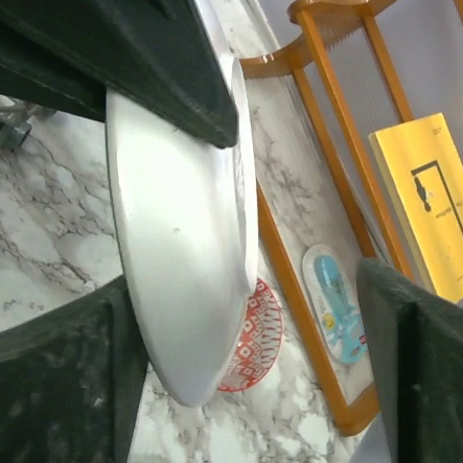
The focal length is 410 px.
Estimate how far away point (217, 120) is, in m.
0.114
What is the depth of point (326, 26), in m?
0.491
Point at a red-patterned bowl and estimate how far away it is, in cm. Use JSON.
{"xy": [259, 343], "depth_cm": 44.8}
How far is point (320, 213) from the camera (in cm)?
60.6
